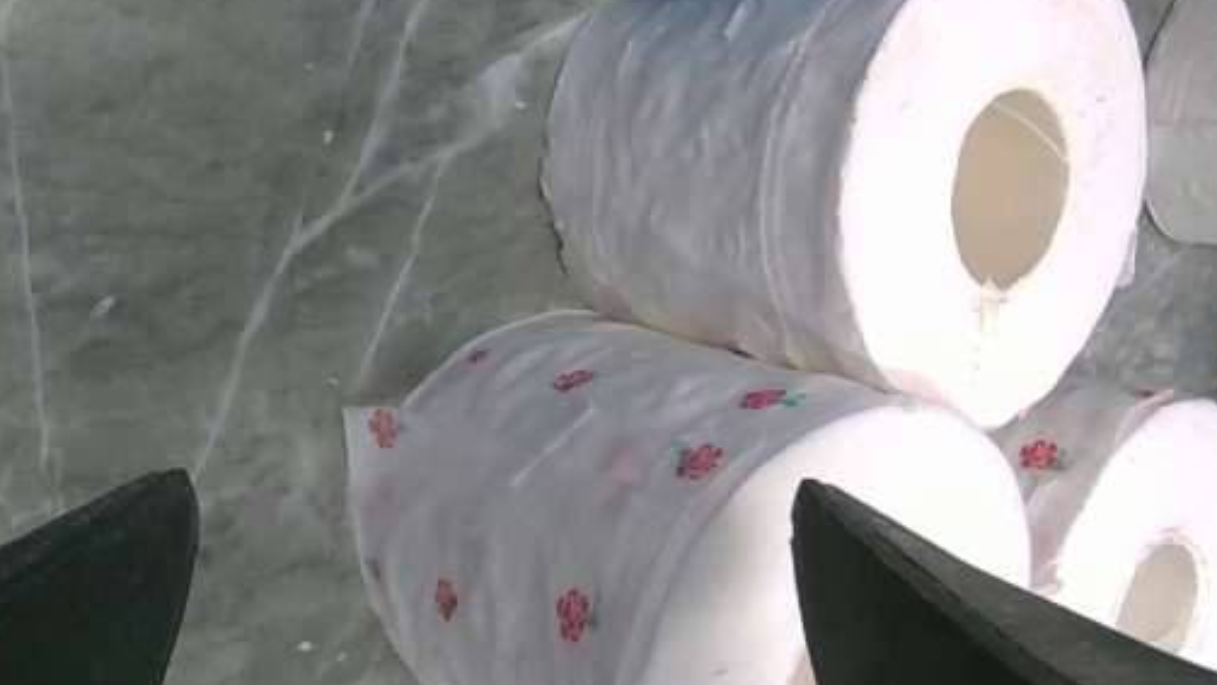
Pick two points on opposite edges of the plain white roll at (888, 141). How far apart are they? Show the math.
Real size ≈ 13.9 cm
Endpoints: (571, 49), (1136, 214)
Apparent size = sqrt((1136 - 571)^2 + (214 - 49)^2) = 589 px
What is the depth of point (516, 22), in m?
0.260
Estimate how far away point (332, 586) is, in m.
0.265
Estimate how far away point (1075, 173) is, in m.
0.226
